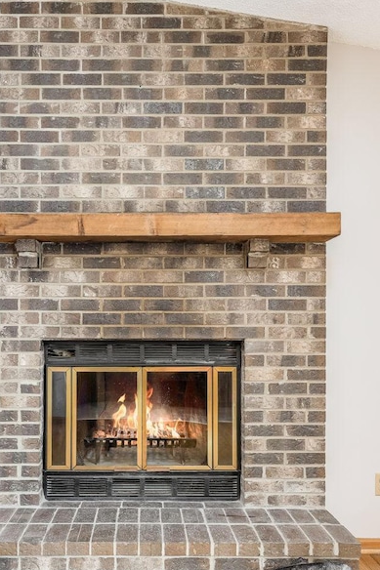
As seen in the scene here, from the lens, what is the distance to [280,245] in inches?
100

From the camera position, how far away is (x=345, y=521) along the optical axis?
2563 mm

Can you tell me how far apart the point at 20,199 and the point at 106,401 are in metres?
1.01

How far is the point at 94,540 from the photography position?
81.0 inches

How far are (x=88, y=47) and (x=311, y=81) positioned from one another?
1008 mm

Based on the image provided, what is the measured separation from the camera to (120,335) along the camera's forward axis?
8.12ft

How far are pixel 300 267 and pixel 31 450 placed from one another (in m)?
1.48

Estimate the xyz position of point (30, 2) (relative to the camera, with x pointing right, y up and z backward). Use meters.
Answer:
(-0.71, 1.26, -2.49)

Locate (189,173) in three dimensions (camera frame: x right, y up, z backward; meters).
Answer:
(-0.01, 0.50, -2.50)

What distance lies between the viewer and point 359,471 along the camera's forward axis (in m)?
2.58

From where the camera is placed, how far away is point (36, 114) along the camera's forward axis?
246cm

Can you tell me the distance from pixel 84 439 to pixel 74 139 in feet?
4.54

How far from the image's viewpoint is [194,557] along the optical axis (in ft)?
6.79

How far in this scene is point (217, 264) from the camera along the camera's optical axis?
99.0 inches

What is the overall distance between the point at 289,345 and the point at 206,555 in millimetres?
983

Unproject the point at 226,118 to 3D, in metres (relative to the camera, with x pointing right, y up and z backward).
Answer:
(0.16, 0.74, -2.53)

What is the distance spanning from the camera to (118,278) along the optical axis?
2477 mm

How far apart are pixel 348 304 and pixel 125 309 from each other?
104cm
